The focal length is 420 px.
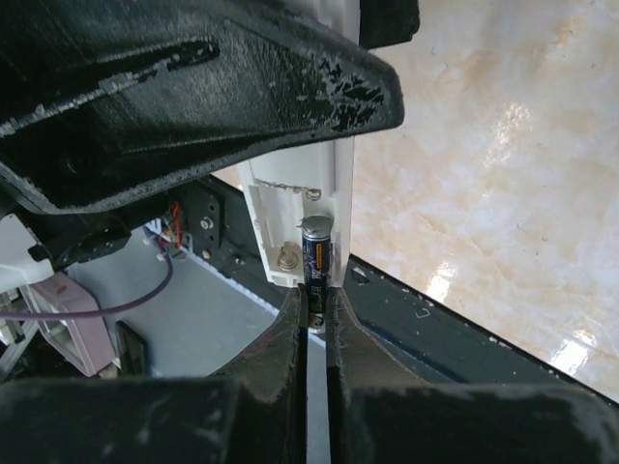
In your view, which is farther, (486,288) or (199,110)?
(486,288)

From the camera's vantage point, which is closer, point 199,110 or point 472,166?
point 199,110

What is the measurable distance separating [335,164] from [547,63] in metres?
0.18

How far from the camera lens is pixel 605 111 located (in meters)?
0.21

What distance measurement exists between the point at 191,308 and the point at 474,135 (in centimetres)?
45.1

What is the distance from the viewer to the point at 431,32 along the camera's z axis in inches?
9.74

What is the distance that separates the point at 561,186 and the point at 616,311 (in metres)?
0.09

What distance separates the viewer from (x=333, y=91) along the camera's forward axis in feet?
0.25

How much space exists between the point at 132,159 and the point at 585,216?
25.2 cm

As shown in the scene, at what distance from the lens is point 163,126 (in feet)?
0.30

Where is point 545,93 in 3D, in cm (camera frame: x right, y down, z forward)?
(13.2, -7.8, 22.6)

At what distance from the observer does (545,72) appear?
22.2 cm

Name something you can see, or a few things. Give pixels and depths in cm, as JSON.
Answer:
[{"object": "dark battery", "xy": [316, 253], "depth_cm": 12.6}, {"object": "bare spring", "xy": [287, 256], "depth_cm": 14.7}]

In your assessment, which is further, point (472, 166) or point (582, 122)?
point (472, 166)

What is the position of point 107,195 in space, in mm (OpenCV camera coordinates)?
(-45, -8, 95)

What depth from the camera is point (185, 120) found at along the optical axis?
0.09 meters

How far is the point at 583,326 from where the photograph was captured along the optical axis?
27.2 centimetres

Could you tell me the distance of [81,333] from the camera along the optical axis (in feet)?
2.55
